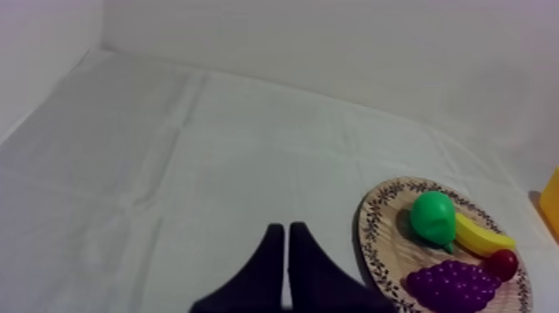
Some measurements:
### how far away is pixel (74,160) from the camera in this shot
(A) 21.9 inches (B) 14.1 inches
B

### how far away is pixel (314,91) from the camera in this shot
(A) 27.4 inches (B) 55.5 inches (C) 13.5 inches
A

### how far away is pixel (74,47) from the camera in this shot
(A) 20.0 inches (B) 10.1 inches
A

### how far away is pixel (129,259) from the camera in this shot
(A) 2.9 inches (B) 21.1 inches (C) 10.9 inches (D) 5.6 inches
C

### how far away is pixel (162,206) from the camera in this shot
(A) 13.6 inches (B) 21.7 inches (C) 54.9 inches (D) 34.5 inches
A

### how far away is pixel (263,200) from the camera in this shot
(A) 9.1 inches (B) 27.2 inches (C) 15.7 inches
C

